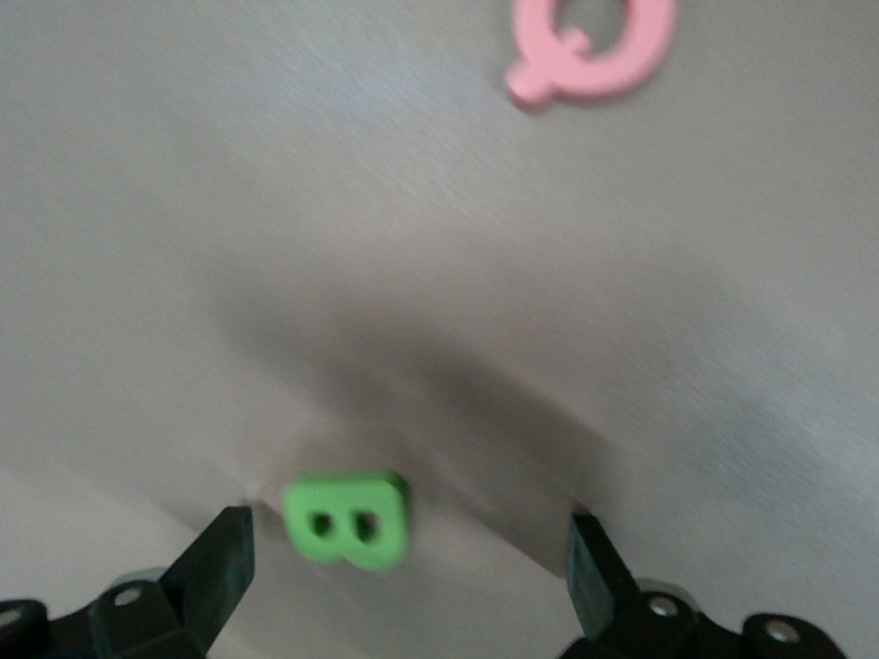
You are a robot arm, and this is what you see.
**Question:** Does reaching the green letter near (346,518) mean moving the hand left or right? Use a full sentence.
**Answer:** The side of the gripper that the green letter near (346,518) is on is the left.

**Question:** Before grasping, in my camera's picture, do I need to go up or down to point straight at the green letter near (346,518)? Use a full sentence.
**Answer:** For pointing at the green letter near (346,518), the required shift in the wrist image is up.

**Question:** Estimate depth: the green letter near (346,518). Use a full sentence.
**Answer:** Measured from the camera, the green letter near (346,518) is 13.8 cm away.

